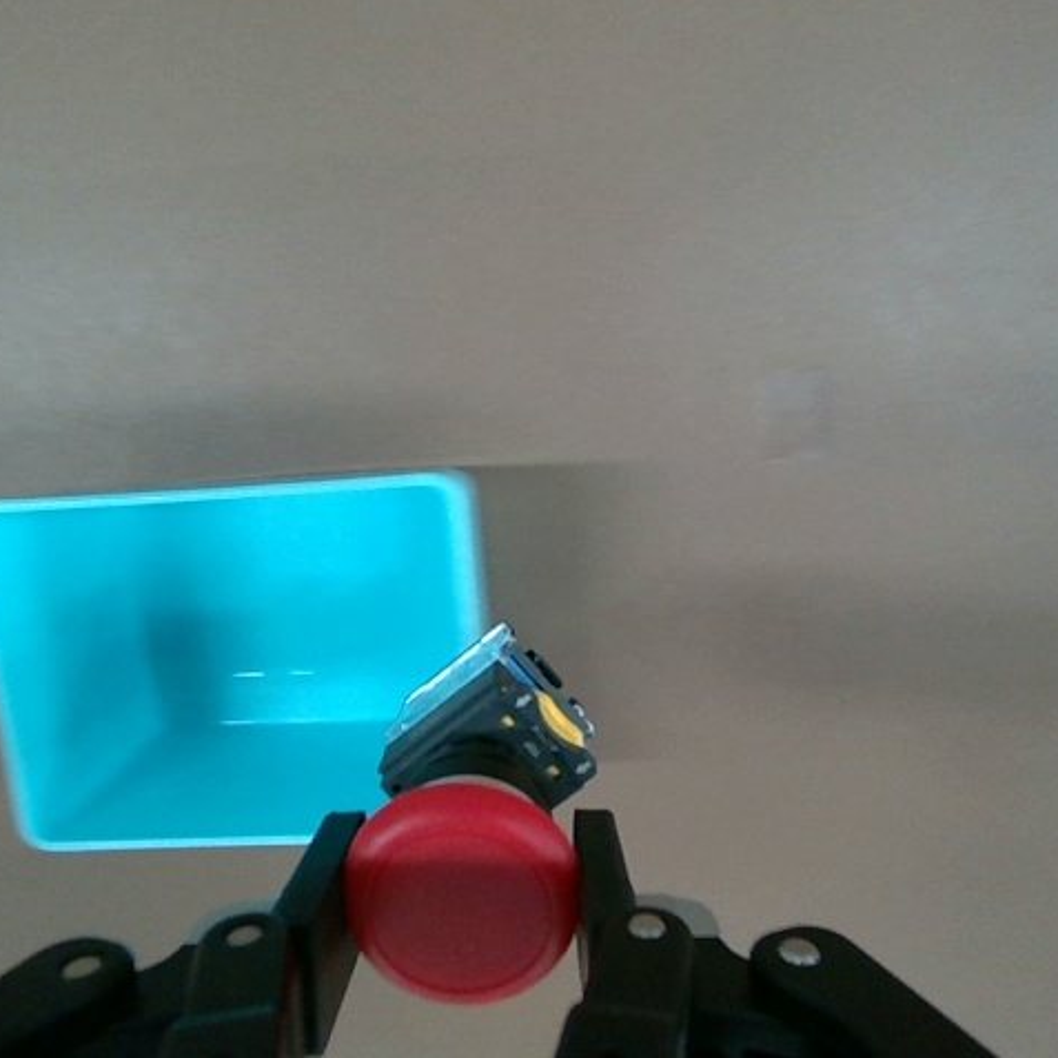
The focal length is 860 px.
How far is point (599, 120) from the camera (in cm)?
26.9
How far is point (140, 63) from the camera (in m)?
0.274
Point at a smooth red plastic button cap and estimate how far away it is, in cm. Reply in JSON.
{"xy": [460, 875], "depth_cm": 13.1}
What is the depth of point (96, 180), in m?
0.283
